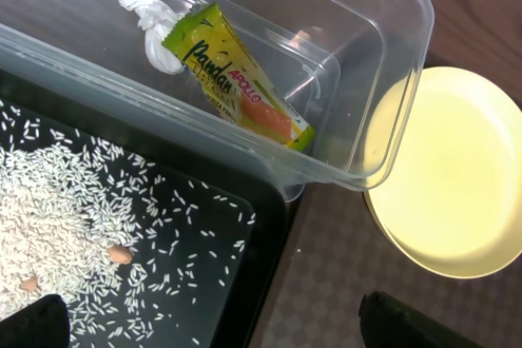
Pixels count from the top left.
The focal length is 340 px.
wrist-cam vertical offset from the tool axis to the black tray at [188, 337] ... down 0.141 metres
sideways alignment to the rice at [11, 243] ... left 0.140 metres
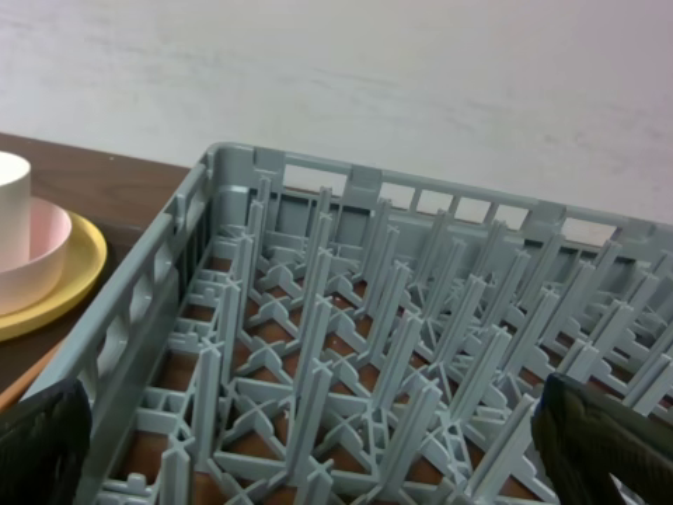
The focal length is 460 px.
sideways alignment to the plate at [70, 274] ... left 0.191 metres
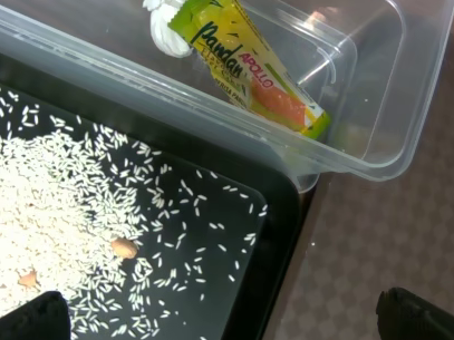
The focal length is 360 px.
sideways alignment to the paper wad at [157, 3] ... left 0.043 metres
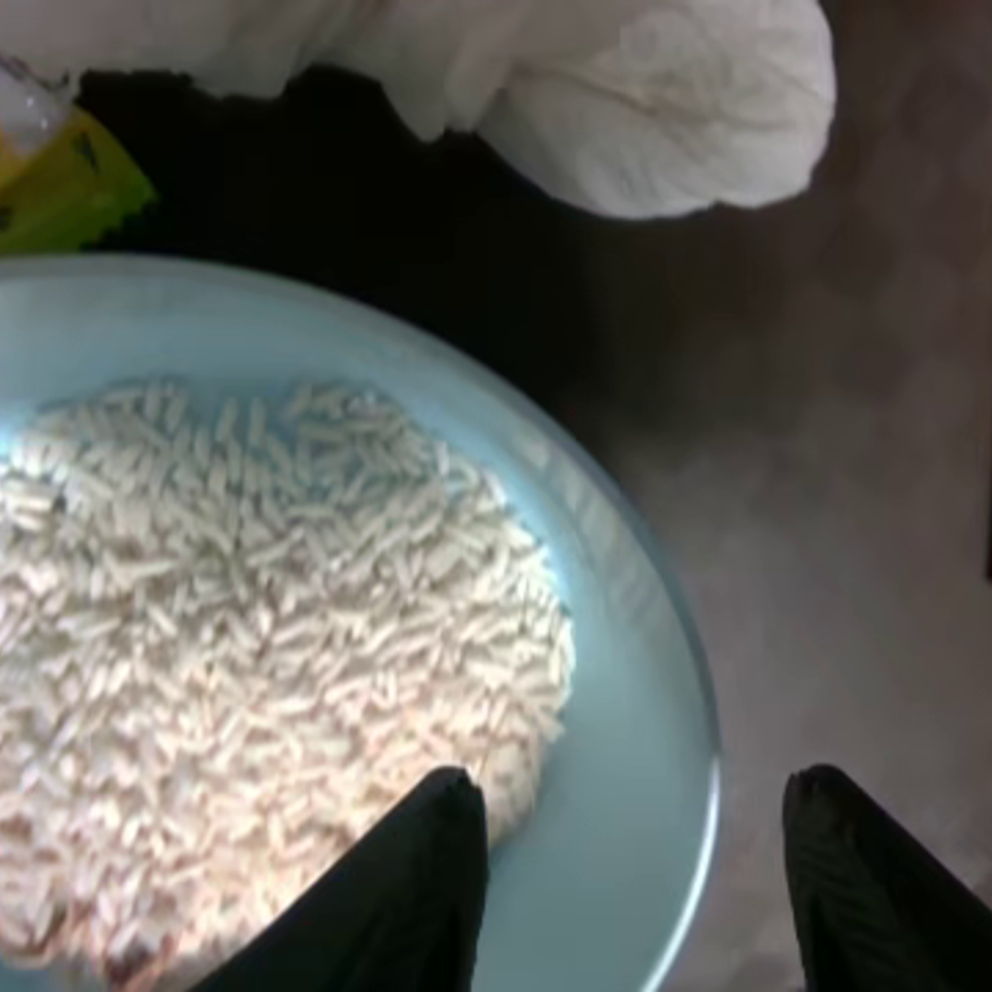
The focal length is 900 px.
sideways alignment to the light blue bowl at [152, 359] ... left 0.059 metres
